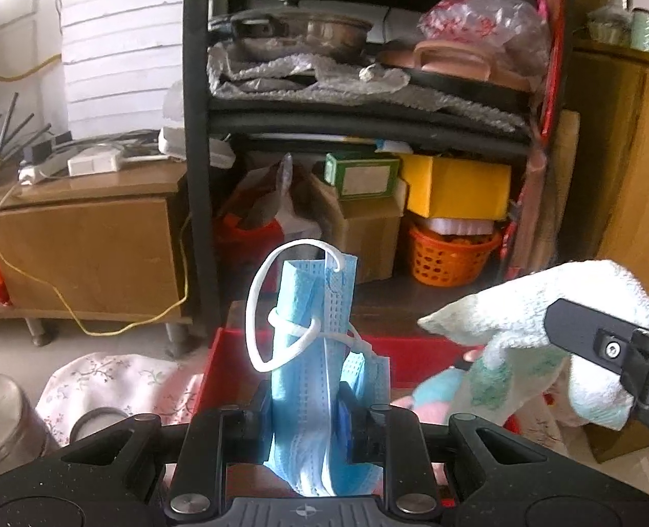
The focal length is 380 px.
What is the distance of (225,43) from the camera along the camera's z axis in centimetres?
47.2

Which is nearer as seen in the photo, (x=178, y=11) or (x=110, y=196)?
(x=110, y=196)

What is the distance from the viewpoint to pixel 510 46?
1.595 ft

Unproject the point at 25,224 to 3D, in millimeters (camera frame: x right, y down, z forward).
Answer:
(-552, -90, 552)

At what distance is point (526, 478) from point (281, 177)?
0.716 m

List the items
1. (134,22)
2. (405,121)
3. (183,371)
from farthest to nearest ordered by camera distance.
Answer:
(134,22), (405,121), (183,371)

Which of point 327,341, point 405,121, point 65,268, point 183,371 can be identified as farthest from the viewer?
point 65,268

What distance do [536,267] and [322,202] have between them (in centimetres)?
44.5

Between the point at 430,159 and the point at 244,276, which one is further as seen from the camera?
the point at 244,276

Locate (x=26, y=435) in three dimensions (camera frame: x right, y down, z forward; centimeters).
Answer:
(-15.4, 8.5, 13.9)

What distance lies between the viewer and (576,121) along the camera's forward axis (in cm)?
53.5

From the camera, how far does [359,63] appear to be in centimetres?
54.7

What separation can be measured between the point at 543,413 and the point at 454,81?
18.44 inches

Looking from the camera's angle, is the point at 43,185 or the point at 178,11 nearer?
the point at 43,185

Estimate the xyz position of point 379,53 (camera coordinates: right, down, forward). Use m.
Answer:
(0.097, -0.362, 0.583)

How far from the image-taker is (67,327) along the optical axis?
79.6 centimetres

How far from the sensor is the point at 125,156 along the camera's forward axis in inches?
25.24

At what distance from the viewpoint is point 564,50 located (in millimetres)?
460

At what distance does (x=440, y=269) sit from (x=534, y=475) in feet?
2.527

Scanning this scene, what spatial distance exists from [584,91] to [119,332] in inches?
45.27

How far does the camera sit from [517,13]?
0.426m

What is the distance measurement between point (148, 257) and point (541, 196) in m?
0.677

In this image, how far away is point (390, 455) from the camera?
72mm
